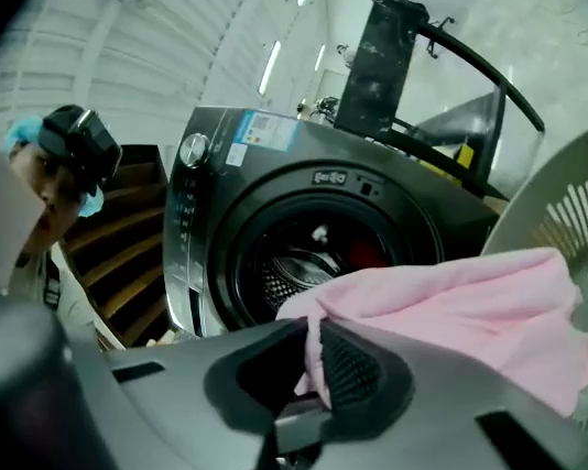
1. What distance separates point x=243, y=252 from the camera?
It's about 322 mm away.
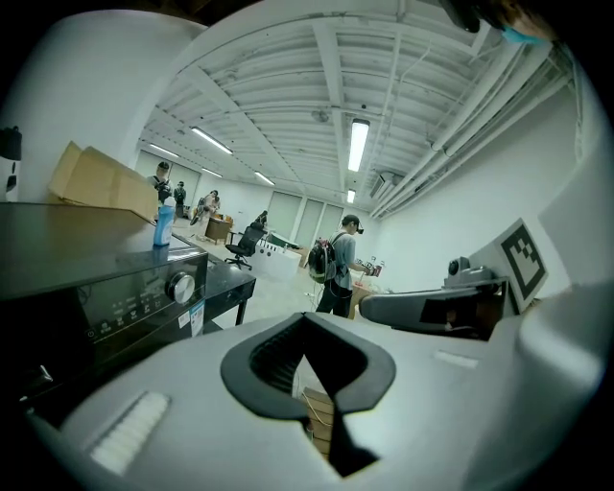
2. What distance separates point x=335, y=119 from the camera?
It's about 1420 mm away.
